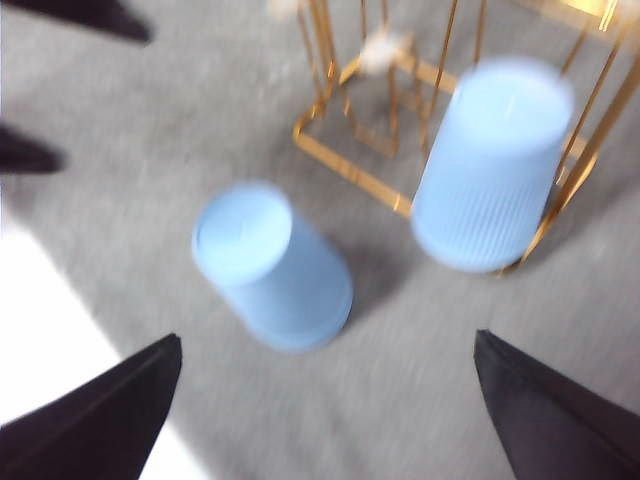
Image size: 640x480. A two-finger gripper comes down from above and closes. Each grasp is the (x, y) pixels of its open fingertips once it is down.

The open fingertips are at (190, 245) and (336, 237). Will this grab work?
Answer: Yes

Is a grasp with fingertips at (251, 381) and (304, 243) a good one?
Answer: No

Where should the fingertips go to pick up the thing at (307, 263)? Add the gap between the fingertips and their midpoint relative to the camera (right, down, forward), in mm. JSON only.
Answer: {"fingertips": [[236, 320], [277, 192]], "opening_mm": 77, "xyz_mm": [-38, 8, 247]}

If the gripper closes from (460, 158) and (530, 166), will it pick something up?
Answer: No

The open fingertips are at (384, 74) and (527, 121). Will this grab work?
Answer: No

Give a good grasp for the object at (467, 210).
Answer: [[416, 145], [576, 177]]

